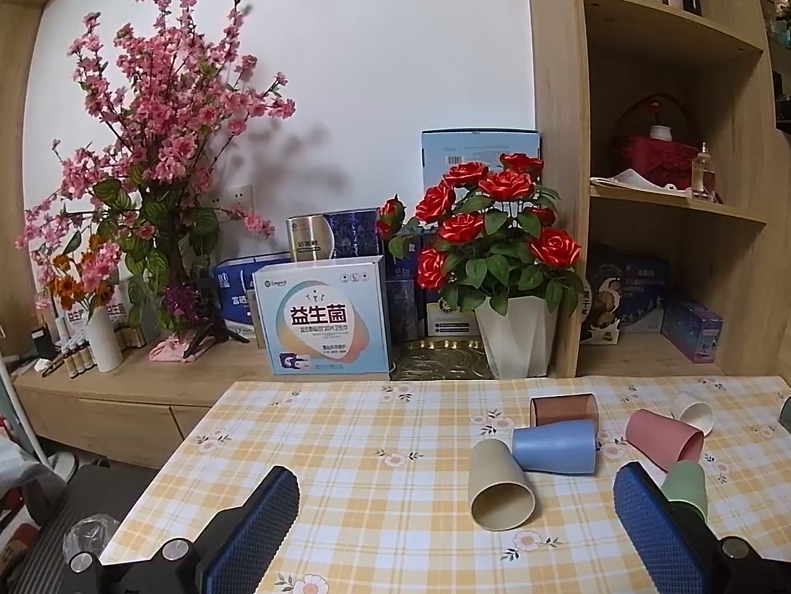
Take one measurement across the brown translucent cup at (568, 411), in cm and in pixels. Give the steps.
True size ≈ 9.8 cm
Endpoints: (529, 411), (598, 411)
Apparent size = 598 - 529 = 69 px
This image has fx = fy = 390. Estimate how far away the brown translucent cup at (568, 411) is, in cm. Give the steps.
Distance = focal length * true size / apparent size = 390 * 9.8 / 69 = 55.4 cm
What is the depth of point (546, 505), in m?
0.446
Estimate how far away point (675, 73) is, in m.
0.711
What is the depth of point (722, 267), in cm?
76.0
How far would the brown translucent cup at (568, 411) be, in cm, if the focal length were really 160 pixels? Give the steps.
Distance = focal length * true size / apparent size = 160 * 9.8 / 69 = 22.7 cm
